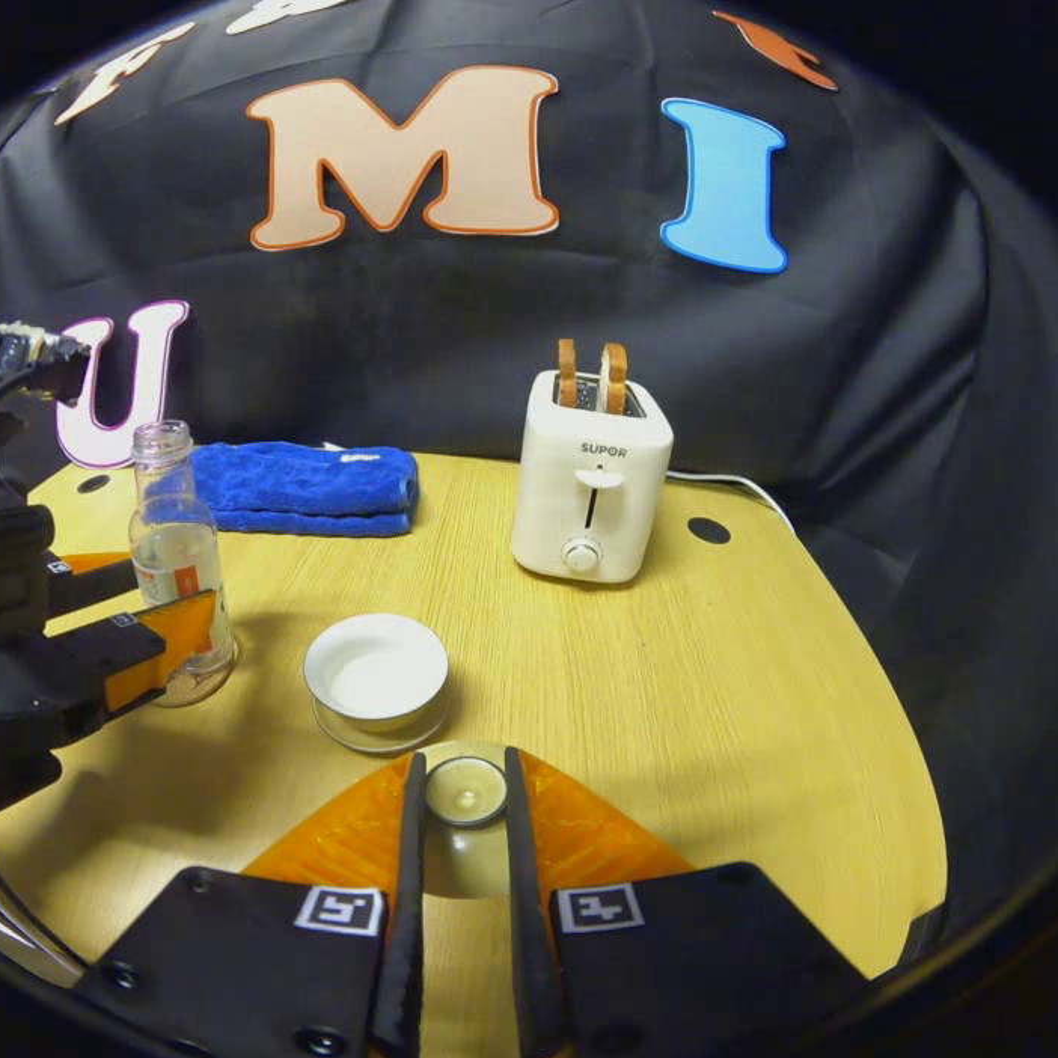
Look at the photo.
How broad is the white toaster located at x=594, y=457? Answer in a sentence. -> The white toaster located at x=594, y=457 has a width of 12.1 centimeters.
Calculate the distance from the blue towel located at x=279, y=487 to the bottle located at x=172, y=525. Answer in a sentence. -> Going straight from the blue towel located at x=279, y=487 to the bottle located at x=172, y=525 covers 30.2 centimeters.
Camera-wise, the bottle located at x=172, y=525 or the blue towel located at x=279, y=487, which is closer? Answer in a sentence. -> Of the bottle located at x=172, y=525 and the blue towel located at x=279, y=487, the camera is closer to the bottle.
